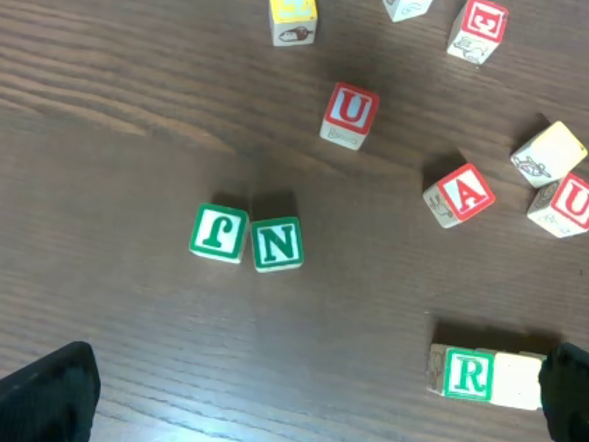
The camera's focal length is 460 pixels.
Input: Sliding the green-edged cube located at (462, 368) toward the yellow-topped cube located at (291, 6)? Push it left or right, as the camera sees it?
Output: left
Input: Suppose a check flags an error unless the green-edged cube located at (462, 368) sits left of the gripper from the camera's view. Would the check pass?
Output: no
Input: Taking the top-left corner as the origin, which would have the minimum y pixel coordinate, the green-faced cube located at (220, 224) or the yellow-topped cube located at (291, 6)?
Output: the yellow-topped cube
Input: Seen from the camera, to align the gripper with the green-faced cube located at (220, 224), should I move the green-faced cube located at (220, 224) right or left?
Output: right
